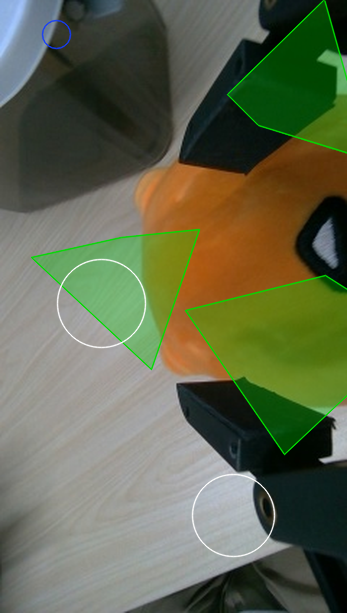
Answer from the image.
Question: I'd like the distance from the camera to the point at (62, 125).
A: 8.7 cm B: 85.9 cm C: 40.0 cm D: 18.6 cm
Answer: D

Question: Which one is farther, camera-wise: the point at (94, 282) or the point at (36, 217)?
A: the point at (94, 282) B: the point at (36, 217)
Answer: B

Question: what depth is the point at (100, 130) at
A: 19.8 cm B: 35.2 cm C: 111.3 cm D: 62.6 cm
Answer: A

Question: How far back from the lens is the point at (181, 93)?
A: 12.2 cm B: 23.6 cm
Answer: B

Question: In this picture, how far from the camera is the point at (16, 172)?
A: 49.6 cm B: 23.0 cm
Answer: B

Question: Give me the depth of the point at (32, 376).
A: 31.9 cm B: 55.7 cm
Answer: A

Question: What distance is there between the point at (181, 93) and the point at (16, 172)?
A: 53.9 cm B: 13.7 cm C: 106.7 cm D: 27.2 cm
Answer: B

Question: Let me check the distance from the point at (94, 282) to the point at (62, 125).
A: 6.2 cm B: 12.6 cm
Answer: B

